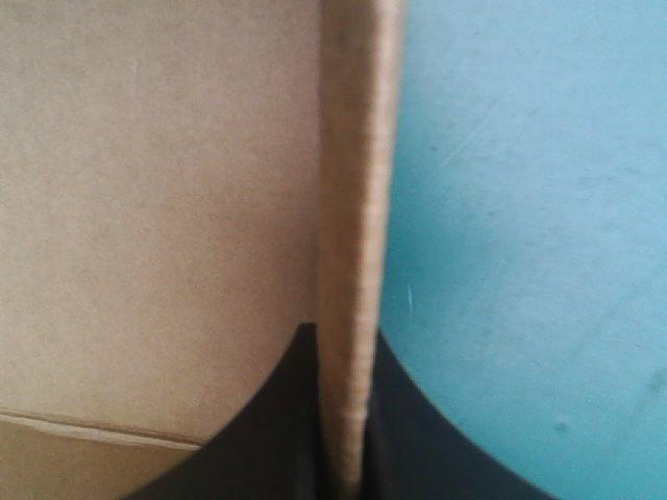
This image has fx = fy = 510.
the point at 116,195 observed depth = 181 millimetres
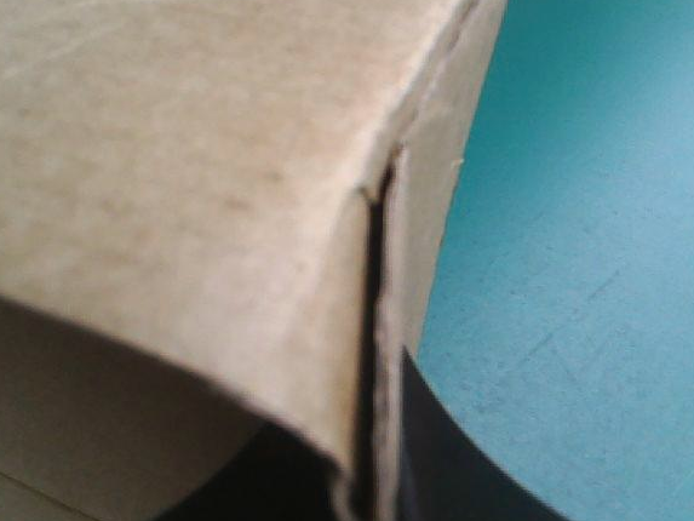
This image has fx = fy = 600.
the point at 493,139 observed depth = 337 millimetres
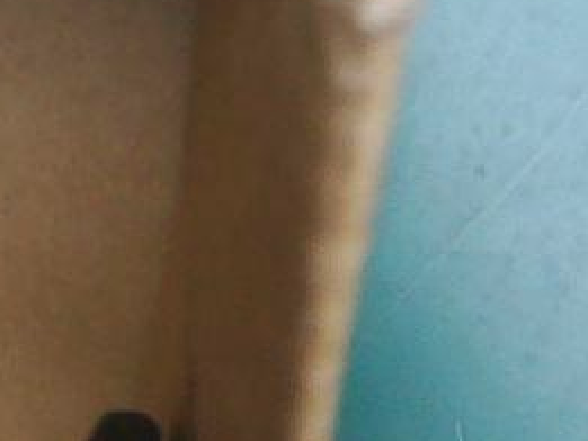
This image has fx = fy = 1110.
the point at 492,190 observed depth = 220 millimetres
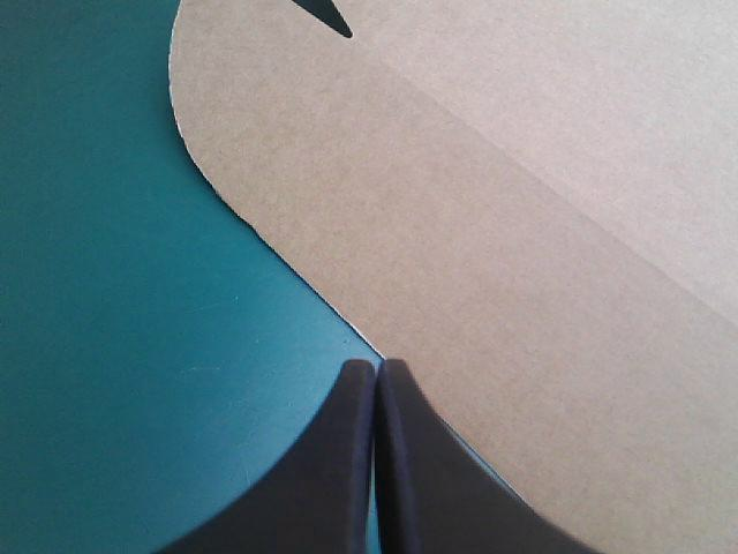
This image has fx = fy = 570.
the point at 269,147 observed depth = 281 millimetres
